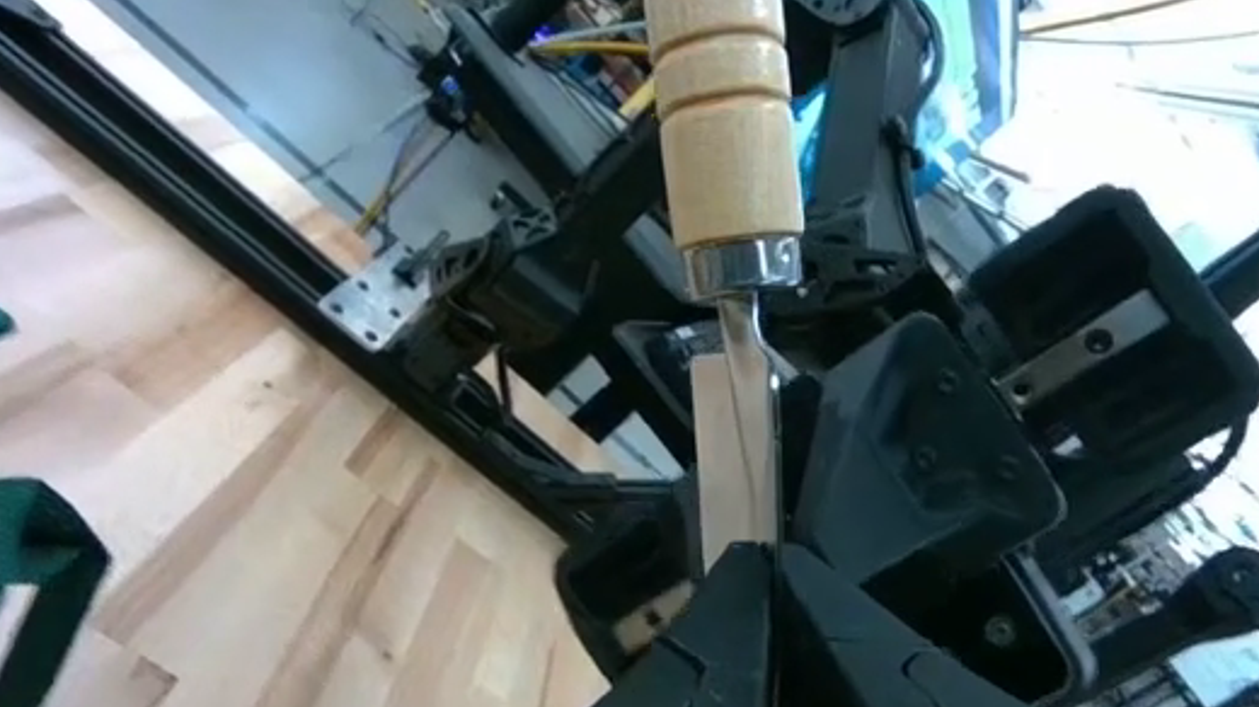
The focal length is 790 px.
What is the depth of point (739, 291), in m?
0.106
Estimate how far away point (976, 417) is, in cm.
18.2
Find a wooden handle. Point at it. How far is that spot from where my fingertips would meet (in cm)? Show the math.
Where the fingertips would meet: at (769, 577), depth ≈ 11.0 cm
Wooden handle: at (715, 35), depth ≈ 10.4 cm
Ahead = object depth - fingertip depth = 10.4 - 11.0 = -0.6 cm
Right of the fingertips ≈ -0.8 cm
Down from the fingertips ≈ -7.3 cm
Total distance = √(ahead² + right² + down²) = √((-0.6)² + (-0.8)² + (-7.3)²) = 7.4 cm
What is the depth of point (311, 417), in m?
0.500
